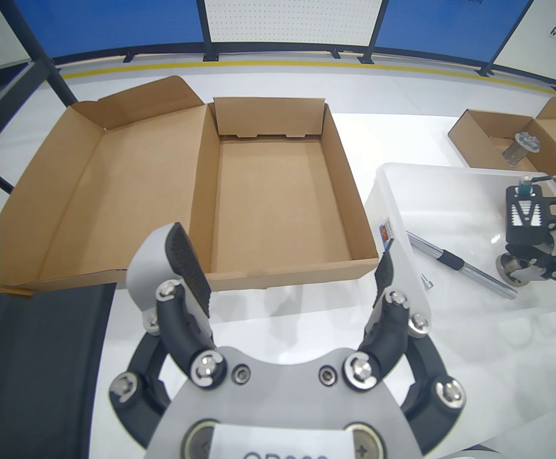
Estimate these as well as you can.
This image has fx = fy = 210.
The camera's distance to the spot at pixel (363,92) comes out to 1.430 m.
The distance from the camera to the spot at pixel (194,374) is 0.061 m.
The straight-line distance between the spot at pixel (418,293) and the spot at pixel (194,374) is 0.092 m.
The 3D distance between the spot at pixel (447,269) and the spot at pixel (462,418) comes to 0.188 m.
